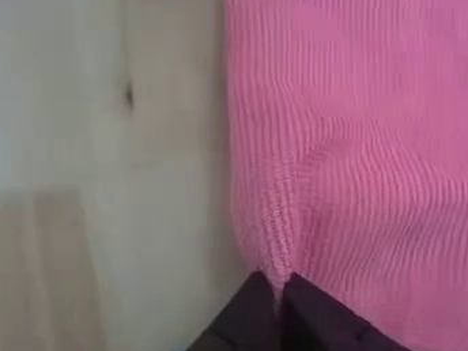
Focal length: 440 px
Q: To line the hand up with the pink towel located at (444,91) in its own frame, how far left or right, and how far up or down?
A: 0.054 m to the right / 0.043 m up
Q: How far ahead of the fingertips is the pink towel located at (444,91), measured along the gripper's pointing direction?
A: ~0.040 m
